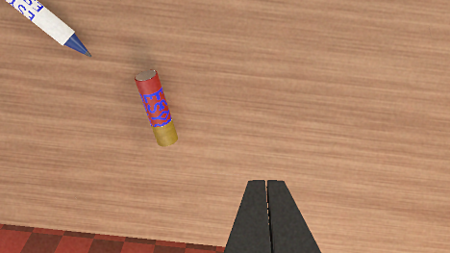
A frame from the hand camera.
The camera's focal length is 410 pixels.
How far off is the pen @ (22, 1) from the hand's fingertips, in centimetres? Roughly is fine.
17 centimetres
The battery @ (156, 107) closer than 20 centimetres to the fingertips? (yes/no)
Yes
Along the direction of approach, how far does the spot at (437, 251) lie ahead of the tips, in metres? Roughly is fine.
0.10 metres
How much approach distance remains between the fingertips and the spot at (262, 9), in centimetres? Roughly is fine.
11 centimetres
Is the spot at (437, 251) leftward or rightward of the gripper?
Right
